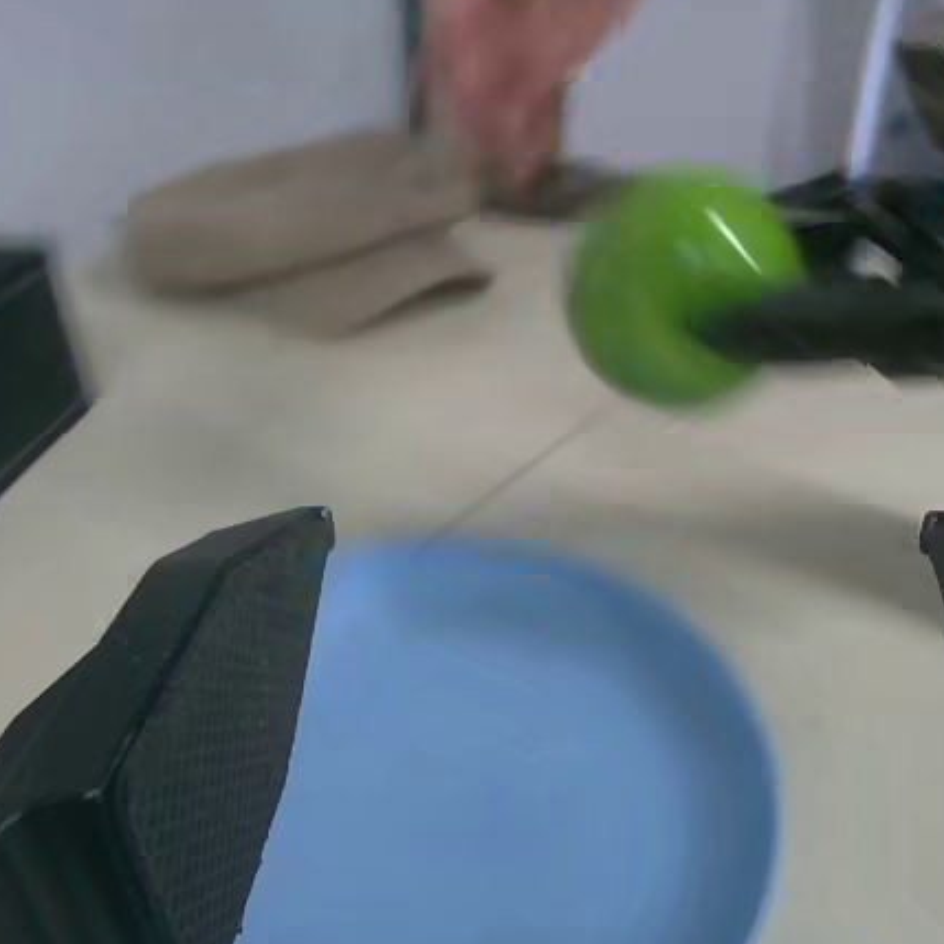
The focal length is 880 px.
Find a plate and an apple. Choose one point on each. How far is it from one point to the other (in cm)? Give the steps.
Plate: pixel (505, 797), depth: about 25.1 cm
Apple: pixel (670, 282), depth: about 23.8 cm
Difference across the image: about 15.3 cm
Depth difference = 25.1 - 23.8 = 1.3 cm
Straight-line distance = sqrt(difference across the image^2 + depth difference^2) = sqrt(15.3^2 + 1.3^2) = 15.4 cm
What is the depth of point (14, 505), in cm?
37.3
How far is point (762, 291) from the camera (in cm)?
23.6
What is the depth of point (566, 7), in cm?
25.9
